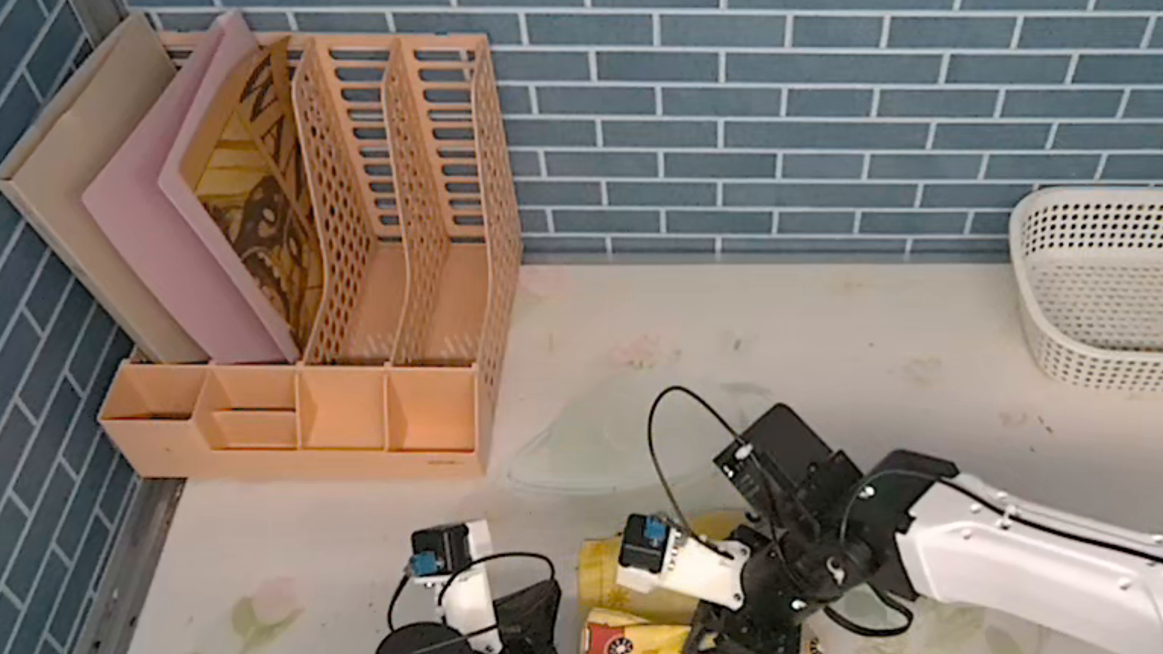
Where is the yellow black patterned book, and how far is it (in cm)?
(250, 166), 100.6 cm
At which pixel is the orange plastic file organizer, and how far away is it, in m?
(408, 363), 1.083 m
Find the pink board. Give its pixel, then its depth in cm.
(141, 194), 92.2 cm
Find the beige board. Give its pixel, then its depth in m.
(49, 176), 0.883 m
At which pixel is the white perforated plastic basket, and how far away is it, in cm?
(1124, 295), 120.0 cm
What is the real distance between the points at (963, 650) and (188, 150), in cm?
76.3
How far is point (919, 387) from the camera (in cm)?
112.7
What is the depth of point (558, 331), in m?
1.17
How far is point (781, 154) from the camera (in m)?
1.16
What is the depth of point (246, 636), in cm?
94.9
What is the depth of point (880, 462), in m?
0.70
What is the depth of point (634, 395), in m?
1.12
